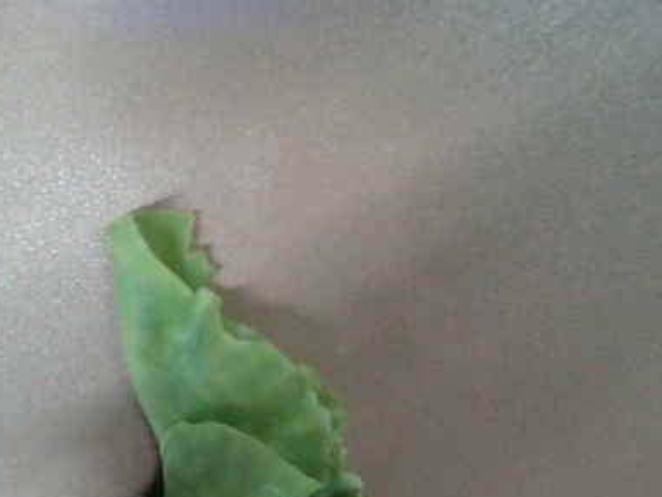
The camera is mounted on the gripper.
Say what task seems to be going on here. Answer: The camera is close to a leafy green item on a plain surface, perhaps to pick it up, but the task isn't clear.
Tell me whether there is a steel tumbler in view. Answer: No, there isn't.
How far back from the lens is the lettuce @ (236, 492)? No need to be exact. Answer: The camera is 12 centimetres from the lettuce @ (236, 492).
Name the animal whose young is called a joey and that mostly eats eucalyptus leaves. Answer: That animal is the koala.
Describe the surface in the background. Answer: It is a plain, brownish-grey surface with a slight sheen on the left.
